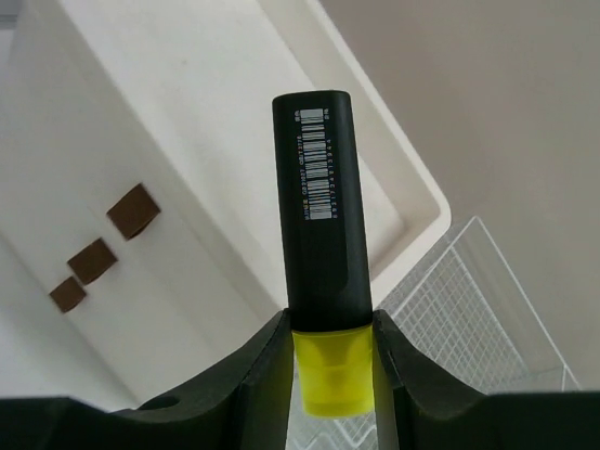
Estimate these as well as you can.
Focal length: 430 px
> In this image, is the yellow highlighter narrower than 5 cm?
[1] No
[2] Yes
[2]
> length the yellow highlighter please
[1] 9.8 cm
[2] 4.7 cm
[1]
